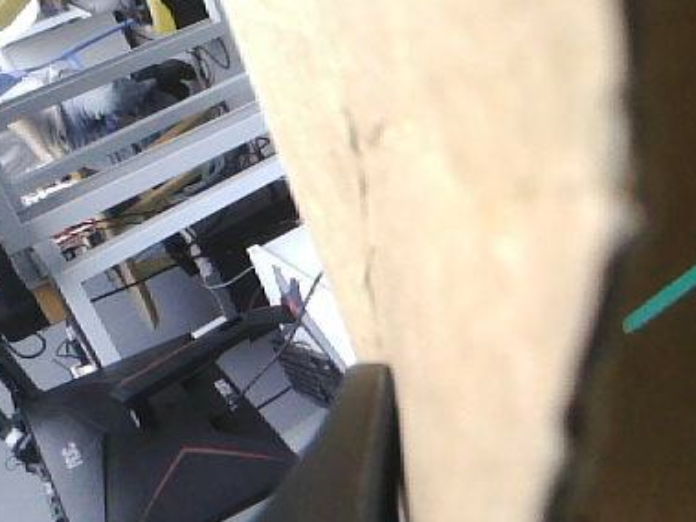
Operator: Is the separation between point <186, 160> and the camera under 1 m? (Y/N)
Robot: N
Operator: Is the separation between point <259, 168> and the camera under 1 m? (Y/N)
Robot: N
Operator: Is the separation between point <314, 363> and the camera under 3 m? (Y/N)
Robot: Y
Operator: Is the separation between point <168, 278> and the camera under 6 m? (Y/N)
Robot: Y
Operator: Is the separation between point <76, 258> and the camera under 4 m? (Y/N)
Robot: Y
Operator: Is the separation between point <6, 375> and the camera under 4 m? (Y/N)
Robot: Y
